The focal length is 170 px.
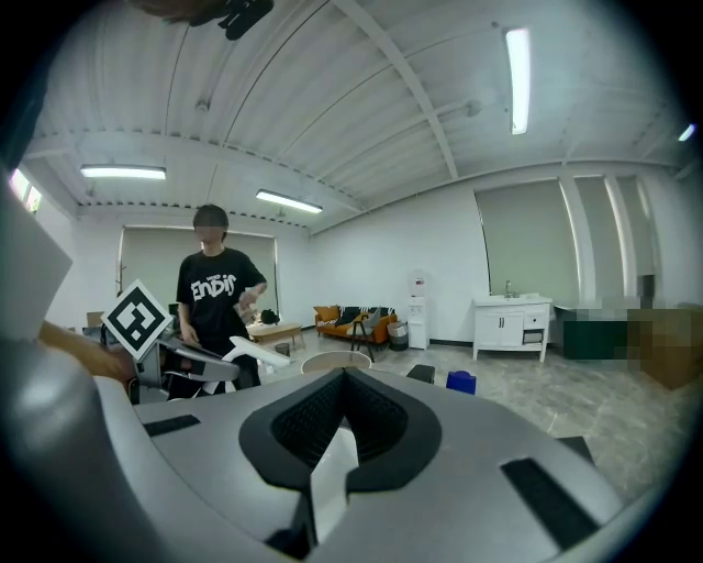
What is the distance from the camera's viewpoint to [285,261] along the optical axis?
3700 mm

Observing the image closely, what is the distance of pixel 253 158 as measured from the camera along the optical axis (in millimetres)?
1530

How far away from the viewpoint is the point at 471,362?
168.2 centimetres

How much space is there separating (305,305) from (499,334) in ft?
12.60

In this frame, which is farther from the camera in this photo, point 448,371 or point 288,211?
point 288,211

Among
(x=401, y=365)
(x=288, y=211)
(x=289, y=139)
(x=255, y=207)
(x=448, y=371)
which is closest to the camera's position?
(x=289, y=139)

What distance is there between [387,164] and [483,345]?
8.943 ft

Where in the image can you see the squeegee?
(258, 354)

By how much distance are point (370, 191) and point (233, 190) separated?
2.31 metres

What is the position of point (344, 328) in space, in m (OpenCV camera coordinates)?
(-0.111, 0.799, 2.891)

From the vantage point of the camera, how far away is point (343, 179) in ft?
7.64

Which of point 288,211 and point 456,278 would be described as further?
point 288,211

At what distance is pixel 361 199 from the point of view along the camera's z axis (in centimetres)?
299.1

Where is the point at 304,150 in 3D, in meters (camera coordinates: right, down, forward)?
(-0.545, -1.590, 1.625)

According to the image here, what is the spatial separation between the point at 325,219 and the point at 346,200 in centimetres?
112.9

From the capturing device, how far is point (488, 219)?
6.429ft

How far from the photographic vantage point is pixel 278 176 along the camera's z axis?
1819 millimetres

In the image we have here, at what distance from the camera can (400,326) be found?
2.52m
